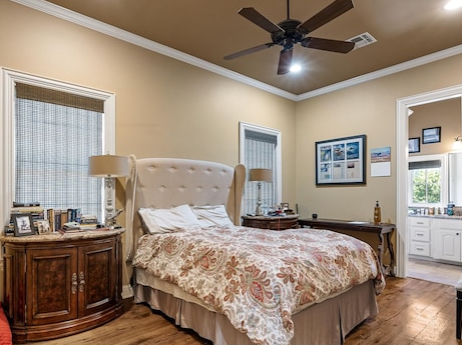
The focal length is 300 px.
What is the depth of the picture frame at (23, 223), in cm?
251.8
